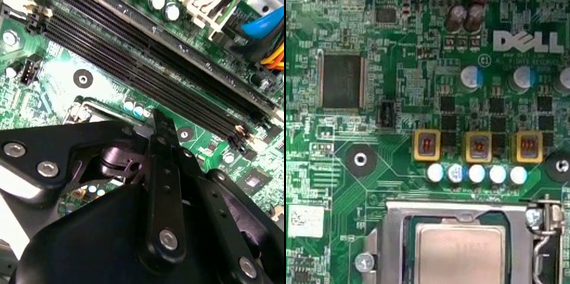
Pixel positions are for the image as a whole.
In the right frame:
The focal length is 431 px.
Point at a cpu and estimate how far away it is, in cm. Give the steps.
Pixel: (461, 267)
Opposite edges: (415, 268), (504, 268)
Size in the image = 504 − 415 = 89 px
Real size ≈ 3.2 cm
Depth = focal length × real size ÷ size in the image = 431 × 3.2 ÷ 89 = 15.5 cm
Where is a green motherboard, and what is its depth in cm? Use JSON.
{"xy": [364, 97], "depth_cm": 16.2}
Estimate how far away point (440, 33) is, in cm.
16.3
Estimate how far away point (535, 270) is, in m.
0.156
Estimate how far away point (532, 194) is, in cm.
15.9
